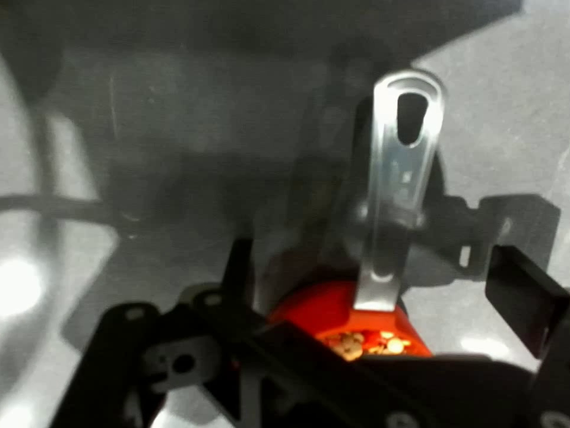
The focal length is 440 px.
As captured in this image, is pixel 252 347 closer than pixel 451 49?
Yes

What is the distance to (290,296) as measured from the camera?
0.167 meters

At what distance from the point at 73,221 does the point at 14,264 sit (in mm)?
27

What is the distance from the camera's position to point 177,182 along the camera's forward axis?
149 millimetres

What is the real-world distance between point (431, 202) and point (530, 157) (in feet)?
0.127

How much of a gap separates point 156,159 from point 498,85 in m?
0.118

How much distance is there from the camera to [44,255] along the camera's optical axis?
155 millimetres

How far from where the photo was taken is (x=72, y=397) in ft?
0.269

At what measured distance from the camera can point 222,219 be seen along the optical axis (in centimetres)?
15.5

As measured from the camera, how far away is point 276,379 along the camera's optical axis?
86mm

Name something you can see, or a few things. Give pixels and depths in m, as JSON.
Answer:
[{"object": "small red measuring cup", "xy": [317, 310], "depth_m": 0.150}]

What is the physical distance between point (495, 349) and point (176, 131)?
15.9 cm

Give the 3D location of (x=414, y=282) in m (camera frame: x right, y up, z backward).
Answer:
(0.051, -0.027, -0.172)

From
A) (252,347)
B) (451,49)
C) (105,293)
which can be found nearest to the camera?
(252,347)

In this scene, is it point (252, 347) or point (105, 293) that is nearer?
point (252, 347)

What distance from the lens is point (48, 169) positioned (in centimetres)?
14.4

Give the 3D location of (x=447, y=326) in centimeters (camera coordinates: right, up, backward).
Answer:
(6.8, -4.7, -18.1)

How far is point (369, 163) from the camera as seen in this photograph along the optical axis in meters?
0.152
